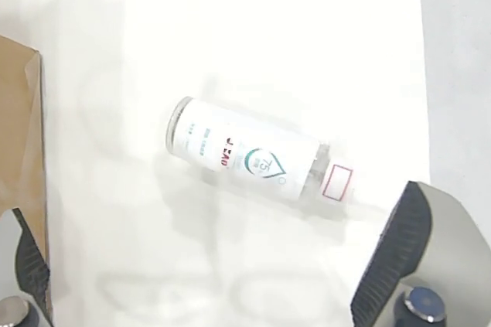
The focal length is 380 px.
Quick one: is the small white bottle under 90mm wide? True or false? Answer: True.
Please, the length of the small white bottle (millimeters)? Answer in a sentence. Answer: Physically, the small white bottle is about 112mm in length.
